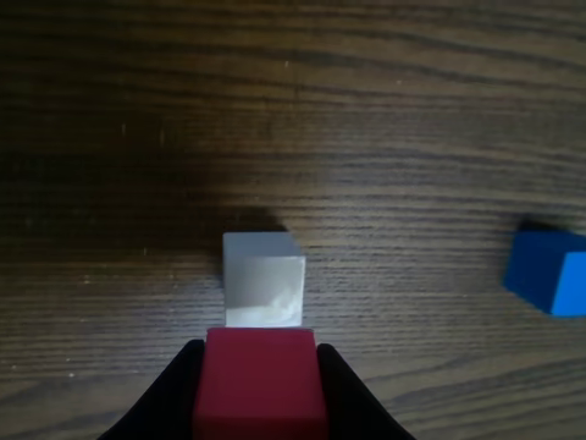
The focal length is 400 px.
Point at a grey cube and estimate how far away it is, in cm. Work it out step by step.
Pixel: (264, 280)
Opposite edges: (224, 279), (304, 279)
Size in pixels = 304 - 224 = 80 px
Real size ≈ 2.6 cm
Distance = focal length * real size / size in pixels = 400 * 2.6 / 80 = 13.0 cm
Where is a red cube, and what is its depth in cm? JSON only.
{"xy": [258, 390], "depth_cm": 7.7}
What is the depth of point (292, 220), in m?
0.152
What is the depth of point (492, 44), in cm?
14.2
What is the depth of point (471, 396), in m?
0.186
